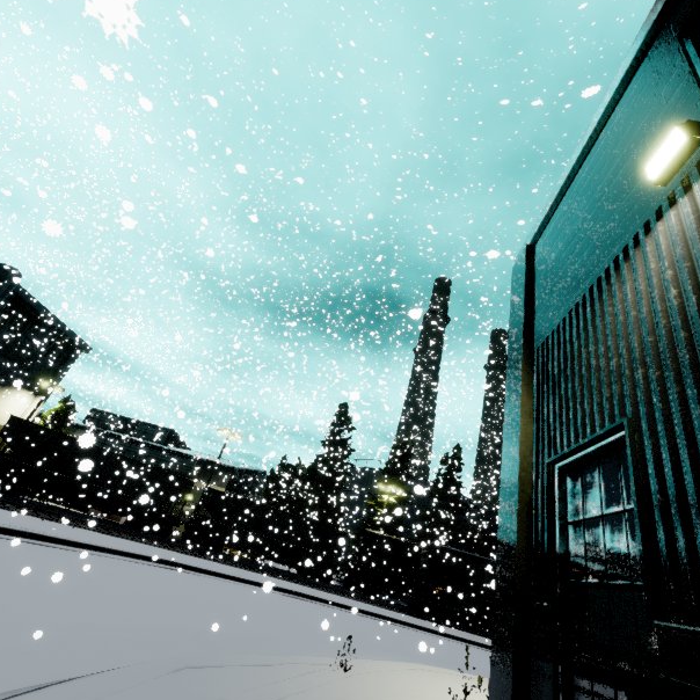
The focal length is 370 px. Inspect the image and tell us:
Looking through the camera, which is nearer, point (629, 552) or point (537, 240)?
point (629, 552)

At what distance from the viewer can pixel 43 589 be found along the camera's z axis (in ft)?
23.2

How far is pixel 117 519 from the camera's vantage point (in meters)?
37.9

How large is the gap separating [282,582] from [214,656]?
62.8 feet

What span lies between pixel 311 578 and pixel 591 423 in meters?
32.5

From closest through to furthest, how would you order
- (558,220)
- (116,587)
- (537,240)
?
(558,220), (537,240), (116,587)

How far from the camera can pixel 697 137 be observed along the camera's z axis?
3.20m

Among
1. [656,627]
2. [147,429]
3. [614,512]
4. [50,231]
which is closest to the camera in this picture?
[656,627]

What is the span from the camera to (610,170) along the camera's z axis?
4835 mm

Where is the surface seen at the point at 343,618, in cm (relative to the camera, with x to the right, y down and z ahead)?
(-27, 1174, 1609)

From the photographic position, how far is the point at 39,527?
1360 cm

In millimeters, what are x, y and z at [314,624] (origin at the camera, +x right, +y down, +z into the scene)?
(-1171, 9157, 12298)

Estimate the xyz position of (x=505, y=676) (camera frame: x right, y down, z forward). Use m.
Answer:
(1.73, 3.62, 4.05)

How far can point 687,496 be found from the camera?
252cm

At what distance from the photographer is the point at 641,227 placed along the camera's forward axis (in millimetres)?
3829

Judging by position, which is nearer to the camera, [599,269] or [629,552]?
[629,552]

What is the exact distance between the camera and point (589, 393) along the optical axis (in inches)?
161

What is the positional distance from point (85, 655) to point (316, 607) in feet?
48.4

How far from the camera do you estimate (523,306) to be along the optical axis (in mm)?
6507

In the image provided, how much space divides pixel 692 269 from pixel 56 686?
6.24 metres

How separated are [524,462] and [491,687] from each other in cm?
265

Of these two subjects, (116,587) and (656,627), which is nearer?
(656,627)

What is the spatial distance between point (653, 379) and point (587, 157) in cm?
427
